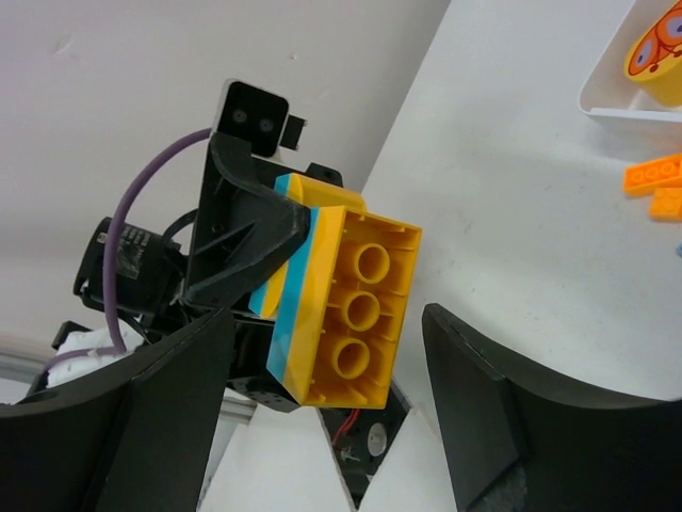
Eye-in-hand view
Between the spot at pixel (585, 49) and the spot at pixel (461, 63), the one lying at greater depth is the spot at pixel (461, 63).
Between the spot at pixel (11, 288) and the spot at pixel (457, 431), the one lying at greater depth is the spot at pixel (11, 288).
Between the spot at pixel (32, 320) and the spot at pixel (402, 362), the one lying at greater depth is the spot at pixel (32, 320).
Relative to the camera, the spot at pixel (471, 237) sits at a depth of 380 millimeters.
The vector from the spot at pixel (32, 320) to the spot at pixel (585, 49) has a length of 779 millimeters.
